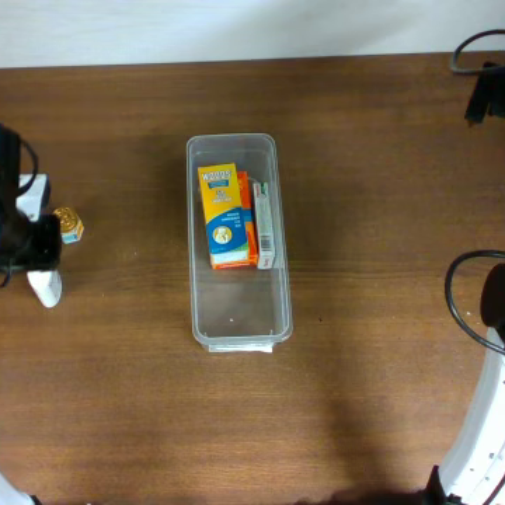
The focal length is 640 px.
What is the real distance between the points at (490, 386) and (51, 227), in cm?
52.0
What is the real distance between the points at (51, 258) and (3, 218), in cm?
14.0
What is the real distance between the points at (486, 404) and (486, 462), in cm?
6.3
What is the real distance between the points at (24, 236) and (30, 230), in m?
0.017
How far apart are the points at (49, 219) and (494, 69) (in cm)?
55.3
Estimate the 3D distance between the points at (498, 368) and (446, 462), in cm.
14.4
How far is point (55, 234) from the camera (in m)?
0.778
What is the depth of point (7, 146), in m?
0.706
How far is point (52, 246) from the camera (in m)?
0.774
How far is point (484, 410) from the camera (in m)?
0.643
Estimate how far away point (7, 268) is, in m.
0.775
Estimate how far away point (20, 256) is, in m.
0.752
